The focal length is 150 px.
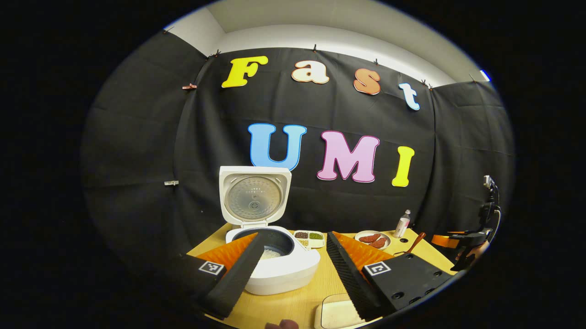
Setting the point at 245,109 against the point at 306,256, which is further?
the point at 245,109

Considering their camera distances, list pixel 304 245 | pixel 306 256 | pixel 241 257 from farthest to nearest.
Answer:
pixel 304 245, pixel 306 256, pixel 241 257

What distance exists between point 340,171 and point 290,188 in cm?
29.4

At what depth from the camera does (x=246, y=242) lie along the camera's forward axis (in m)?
0.119

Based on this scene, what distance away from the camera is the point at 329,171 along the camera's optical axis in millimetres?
766

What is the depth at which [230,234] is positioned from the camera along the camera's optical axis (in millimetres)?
432

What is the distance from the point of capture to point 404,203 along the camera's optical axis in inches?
29.26

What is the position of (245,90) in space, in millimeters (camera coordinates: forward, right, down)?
(743, -292, -537)

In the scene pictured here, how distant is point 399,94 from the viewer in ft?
2.132

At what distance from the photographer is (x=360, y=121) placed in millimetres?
714

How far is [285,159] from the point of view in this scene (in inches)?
30.74

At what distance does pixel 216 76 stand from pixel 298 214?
1182 millimetres

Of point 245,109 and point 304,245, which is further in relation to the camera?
point 245,109

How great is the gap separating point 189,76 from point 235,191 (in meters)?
1.017

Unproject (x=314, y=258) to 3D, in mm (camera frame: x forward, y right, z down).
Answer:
(303, 54, 265)

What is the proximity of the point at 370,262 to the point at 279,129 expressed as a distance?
769 millimetres

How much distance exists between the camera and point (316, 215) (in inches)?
31.75

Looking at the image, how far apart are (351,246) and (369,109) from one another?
83.9 cm

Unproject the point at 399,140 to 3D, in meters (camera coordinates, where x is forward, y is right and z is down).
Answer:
(0.698, 0.636, -0.185)

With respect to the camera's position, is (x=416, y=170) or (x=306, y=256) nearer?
(x=306, y=256)

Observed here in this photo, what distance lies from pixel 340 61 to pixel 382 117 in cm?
49.2

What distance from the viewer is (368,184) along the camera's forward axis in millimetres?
752

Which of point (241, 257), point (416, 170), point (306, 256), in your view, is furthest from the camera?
point (416, 170)
